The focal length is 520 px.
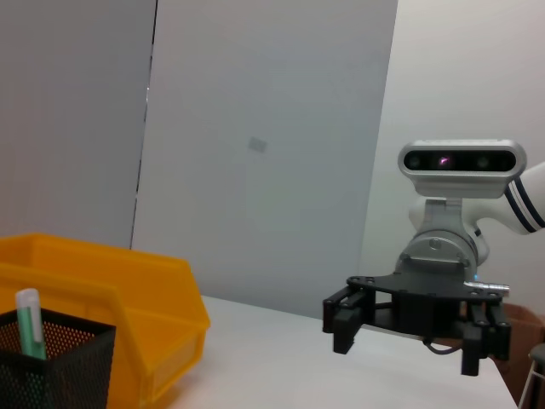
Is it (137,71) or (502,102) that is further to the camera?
(502,102)

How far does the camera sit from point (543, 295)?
2.448m

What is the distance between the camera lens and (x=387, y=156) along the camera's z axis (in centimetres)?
217.0

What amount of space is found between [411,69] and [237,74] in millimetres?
1426

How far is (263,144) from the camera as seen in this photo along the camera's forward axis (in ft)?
2.951

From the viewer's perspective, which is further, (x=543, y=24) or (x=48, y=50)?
(x=543, y=24)

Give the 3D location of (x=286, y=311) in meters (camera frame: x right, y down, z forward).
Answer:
(0.035, 0.183, 0.908)

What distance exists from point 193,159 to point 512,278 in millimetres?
2048

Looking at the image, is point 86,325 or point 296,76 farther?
point 296,76

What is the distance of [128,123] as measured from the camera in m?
0.863

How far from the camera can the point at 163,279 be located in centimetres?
54.1

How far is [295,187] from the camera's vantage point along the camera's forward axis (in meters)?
0.898

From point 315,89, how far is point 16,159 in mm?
486

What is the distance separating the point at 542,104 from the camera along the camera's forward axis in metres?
2.073

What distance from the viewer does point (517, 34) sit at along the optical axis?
206.2 centimetres

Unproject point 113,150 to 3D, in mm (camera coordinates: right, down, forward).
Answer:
(-243, -90, 828)

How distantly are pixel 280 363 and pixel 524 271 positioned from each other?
7.145ft

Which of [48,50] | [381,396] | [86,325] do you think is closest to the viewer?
[86,325]

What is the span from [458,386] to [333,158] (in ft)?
1.359

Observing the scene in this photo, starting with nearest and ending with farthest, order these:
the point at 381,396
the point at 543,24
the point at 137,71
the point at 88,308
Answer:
the point at 88,308, the point at 381,396, the point at 137,71, the point at 543,24

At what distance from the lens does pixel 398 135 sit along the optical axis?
214.9 cm

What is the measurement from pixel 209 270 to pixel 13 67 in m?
0.460

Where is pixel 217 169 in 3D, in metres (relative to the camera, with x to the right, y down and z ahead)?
(-0.086, -0.067, 0.910)
